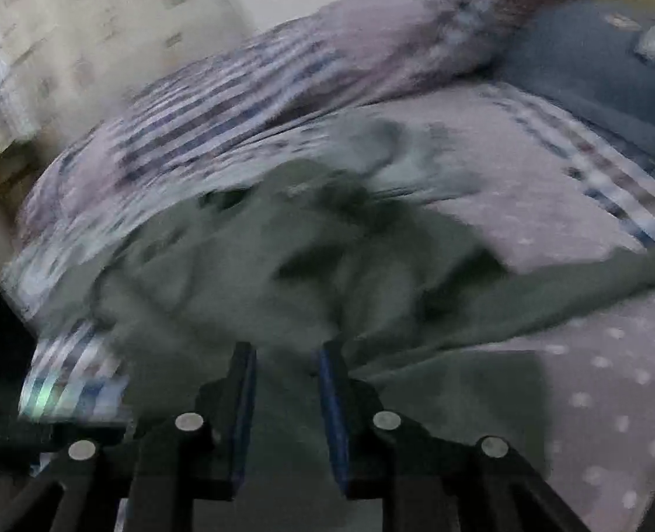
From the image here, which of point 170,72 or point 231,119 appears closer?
point 231,119

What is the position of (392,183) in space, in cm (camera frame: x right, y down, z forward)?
(7.7, -9.6, 40.9)

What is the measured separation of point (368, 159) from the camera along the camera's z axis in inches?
17.69

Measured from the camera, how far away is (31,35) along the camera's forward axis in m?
0.973

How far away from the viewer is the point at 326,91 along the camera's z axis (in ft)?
2.358

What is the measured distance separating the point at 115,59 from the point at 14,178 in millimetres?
773

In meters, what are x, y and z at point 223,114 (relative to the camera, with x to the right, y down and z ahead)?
(-0.239, -0.359, 0.773)

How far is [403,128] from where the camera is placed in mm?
451

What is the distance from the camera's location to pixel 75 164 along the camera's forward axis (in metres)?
0.884

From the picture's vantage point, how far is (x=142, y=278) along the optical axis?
38.6 cm

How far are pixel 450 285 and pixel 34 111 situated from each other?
193.4 cm

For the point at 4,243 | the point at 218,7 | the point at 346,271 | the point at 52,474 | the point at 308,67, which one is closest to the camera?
the point at 52,474

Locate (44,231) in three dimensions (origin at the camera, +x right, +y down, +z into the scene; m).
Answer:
(-0.936, -0.112, 0.919)

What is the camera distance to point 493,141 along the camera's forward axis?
17.89 inches

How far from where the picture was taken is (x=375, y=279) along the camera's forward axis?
27.1 centimetres

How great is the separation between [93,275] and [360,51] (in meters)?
0.672

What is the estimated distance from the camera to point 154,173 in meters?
0.849

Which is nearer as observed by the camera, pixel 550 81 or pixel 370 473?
pixel 370 473

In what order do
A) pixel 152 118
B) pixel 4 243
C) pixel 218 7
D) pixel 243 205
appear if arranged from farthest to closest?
1. pixel 4 243
2. pixel 218 7
3. pixel 152 118
4. pixel 243 205

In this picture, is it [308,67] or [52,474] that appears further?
[308,67]

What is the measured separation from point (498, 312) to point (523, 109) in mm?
486

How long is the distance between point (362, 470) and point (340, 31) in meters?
0.822

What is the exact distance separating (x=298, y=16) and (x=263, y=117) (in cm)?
56.7
